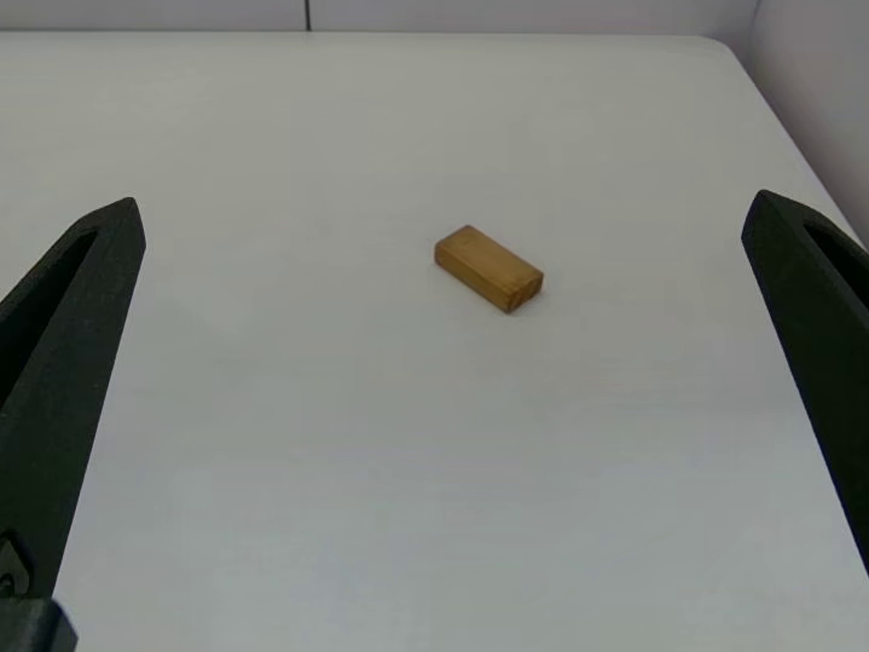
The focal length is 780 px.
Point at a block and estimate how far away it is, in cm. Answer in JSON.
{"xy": [471, 255], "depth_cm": 44.4}
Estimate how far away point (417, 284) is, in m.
0.444
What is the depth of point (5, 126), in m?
0.586
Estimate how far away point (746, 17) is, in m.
0.684
